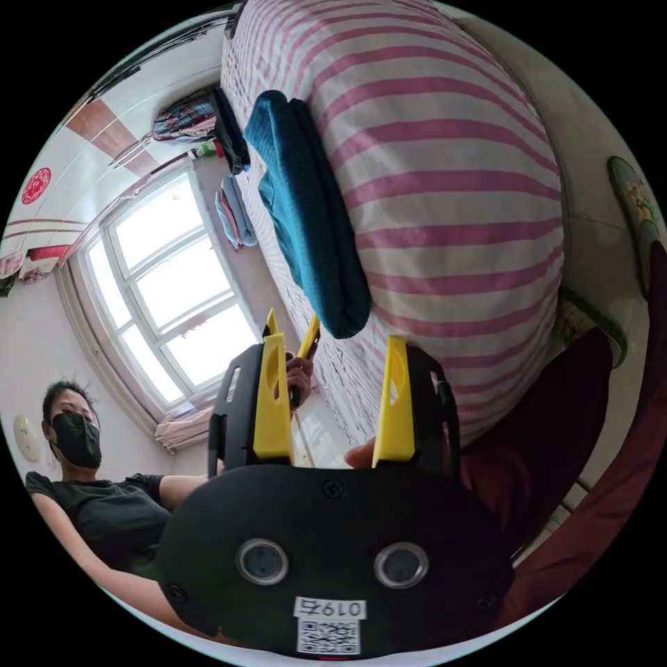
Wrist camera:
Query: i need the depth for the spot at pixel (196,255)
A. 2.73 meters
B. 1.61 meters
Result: B
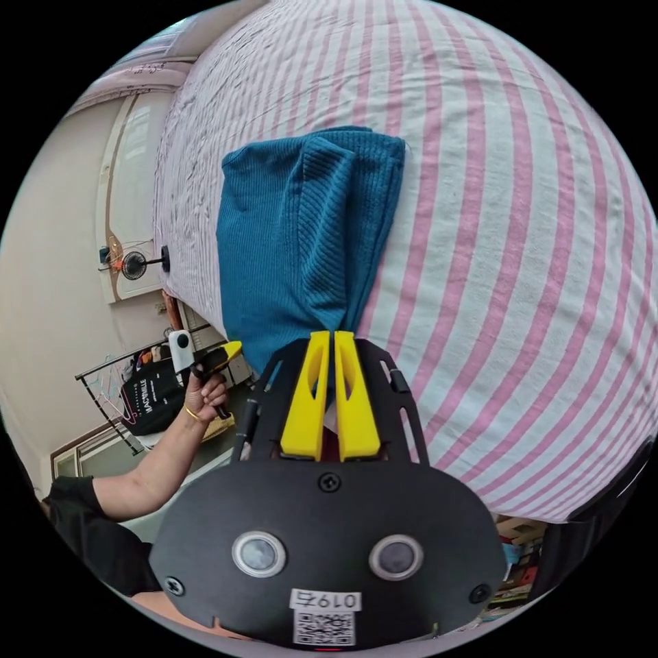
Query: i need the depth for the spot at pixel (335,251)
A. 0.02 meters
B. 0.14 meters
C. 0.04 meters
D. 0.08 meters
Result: B
